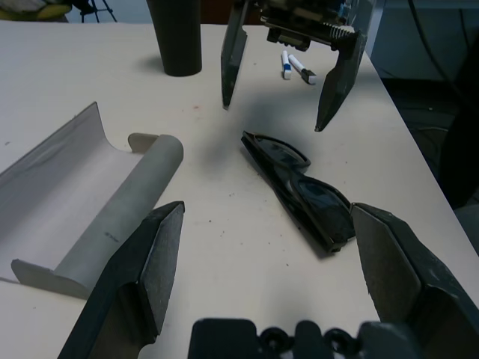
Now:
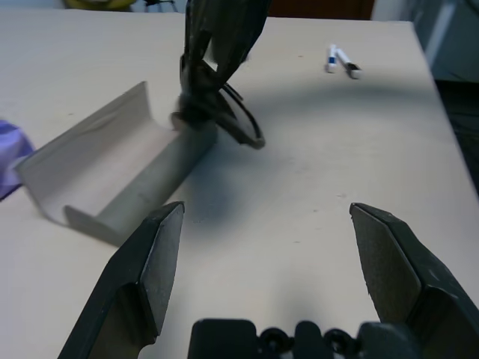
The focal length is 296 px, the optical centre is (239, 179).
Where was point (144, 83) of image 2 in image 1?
[96, 103]
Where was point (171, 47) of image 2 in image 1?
[117, 60]
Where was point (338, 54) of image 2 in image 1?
[292, 60]
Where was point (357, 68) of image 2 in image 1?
[312, 74]
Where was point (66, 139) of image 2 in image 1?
[7, 178]
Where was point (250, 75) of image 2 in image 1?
[207, 87]
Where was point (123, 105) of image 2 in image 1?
[73, 131]
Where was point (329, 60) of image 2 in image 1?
[285, 67]
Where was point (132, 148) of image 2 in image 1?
[88, 178]
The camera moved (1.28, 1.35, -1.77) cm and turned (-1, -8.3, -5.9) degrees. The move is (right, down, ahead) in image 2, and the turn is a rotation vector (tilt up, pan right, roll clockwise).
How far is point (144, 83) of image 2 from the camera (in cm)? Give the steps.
Same point in image 1: (96, 103)
Lens distortion: small
Corrected for the turn = (96, 103) rotated by (1, 8.3, 5.9) degrees = (153, 90)
Disparity in x = 153 - 144 = 9 px, too small to triangulate
Depth ≈ 29.5 cm
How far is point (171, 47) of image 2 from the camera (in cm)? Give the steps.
Same point in image 1: (117, 60)
Lens distortion: small
Corrected for the turn = (117, 60) rotated by (1, 8.3, 5.9) degrees = (176, 50)
Disparity in x = 176 - 171 = 5 px, too small to triangulate
Depth ≈ 54.5 cm
